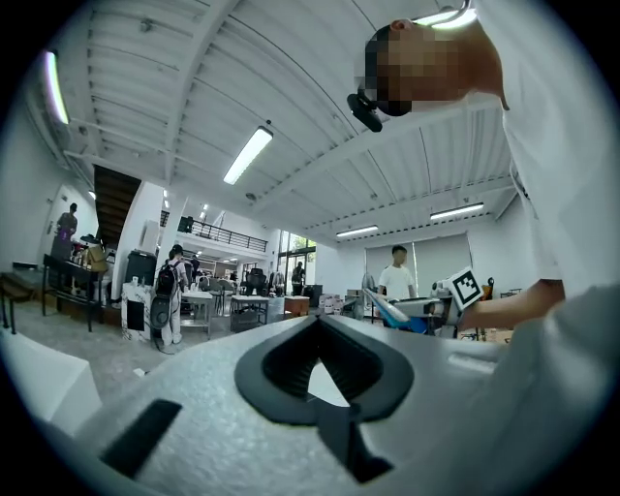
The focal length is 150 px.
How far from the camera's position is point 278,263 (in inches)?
228.19

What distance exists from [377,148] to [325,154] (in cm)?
71.0

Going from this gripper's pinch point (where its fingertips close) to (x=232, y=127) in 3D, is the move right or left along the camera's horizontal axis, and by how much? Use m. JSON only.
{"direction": "left", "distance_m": 1.017}

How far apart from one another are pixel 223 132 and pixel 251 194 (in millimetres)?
1056

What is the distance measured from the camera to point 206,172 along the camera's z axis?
2.17 m

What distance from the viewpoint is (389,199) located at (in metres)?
2.78

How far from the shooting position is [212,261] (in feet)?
20.01

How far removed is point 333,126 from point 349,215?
242.4 centimetres

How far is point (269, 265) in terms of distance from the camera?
5939mm

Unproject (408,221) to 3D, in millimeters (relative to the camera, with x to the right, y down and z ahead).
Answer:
(2709, -713, 3733)

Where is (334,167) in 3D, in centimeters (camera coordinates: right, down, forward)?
(33.0, -123.8, 210.9)

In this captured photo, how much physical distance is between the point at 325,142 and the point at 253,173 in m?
1.34

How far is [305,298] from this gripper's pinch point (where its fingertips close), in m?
3.92

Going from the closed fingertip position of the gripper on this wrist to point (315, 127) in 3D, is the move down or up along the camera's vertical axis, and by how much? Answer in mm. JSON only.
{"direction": "up", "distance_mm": 1470}

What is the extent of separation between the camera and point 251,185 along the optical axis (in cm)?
260.6

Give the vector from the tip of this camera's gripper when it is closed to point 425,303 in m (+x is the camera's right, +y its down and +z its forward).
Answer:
(0.218, 0.063, 0.131)

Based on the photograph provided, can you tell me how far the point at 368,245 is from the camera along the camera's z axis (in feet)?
16.17

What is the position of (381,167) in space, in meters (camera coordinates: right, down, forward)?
(1.047, -1.228, 1.988)

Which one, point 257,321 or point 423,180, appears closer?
point 423,180

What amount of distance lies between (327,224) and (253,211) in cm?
204.0

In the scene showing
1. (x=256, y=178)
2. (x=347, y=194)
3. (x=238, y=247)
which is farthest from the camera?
(x=238, y=247)

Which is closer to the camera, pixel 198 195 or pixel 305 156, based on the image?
pixel 305 156

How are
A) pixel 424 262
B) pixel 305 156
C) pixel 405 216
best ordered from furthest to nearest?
pixel 424 262, pixel 405 216, pixel 305 156

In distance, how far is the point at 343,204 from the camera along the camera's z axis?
319.5cm

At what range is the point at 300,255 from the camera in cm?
554.1

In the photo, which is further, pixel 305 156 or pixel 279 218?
pixel 279 218

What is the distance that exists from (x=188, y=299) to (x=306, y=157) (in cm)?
297.0
